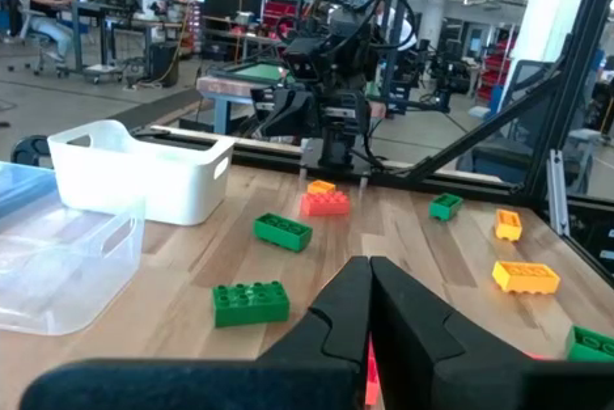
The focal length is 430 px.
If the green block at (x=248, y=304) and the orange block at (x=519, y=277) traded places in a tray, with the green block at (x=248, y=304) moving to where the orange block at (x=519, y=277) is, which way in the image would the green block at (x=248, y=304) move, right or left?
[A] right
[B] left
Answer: [A] right
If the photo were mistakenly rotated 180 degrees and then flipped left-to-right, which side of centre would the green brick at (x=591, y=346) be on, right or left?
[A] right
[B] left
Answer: [A] right
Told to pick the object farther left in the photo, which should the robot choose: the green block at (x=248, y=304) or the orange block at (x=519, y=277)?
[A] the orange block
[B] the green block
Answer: [B] the green block
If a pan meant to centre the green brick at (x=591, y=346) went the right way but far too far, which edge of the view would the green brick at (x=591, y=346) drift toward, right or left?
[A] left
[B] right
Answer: [A] left
